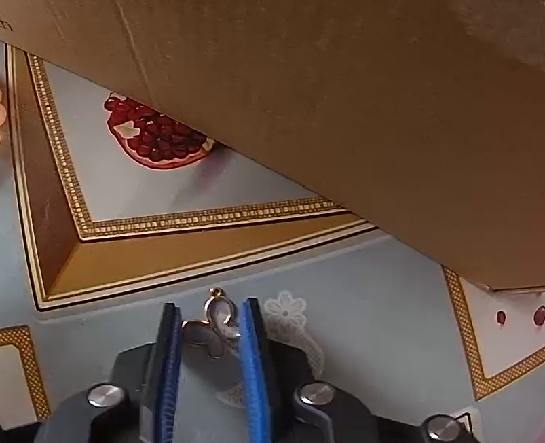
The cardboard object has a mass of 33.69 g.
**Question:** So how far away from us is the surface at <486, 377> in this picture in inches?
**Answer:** around 5.6 inches

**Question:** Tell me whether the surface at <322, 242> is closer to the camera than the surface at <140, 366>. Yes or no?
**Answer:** no

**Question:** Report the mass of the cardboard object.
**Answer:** The cardboard object has a mass of 33.69 g.

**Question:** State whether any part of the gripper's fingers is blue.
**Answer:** Yes, the gripper's fingers have blue on them.

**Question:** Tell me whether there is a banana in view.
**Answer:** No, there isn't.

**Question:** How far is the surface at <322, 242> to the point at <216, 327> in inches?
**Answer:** around 1.8 inches

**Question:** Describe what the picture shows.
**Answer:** A gripper with blue-lined fingers is positioned around a small curved metal piece on a patterned surface with a pomegranate print, with a brown cardboard object covering the upper part of the view.

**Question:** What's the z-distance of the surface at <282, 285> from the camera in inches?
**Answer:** around 5.5 inches

